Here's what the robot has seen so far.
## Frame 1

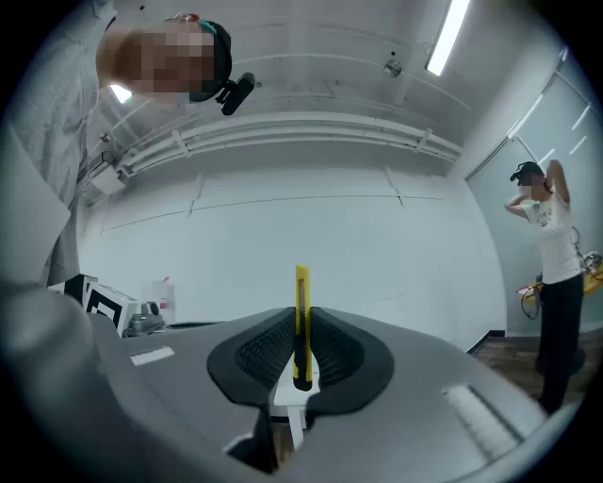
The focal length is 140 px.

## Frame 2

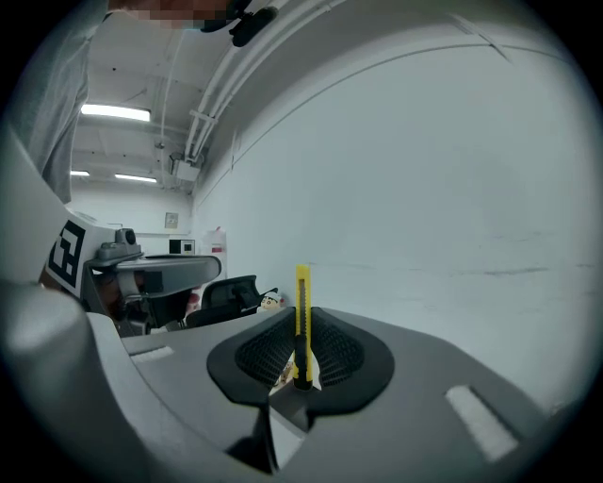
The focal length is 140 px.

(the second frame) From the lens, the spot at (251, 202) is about 116 cm away.
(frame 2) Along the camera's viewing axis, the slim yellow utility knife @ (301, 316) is 10 cm out.
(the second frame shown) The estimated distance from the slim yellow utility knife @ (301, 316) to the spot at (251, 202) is 121 cm.
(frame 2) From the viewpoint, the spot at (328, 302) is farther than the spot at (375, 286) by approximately 14 cm.
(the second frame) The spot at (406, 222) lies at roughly 43 cm from the camera.
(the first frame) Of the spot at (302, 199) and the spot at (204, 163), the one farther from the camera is the spot at (204, 163).
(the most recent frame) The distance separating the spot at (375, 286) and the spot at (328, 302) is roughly 24 cm.
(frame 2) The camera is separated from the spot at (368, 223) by 52 cm.
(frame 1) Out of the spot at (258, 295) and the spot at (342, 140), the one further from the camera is the spot at (342, 140).
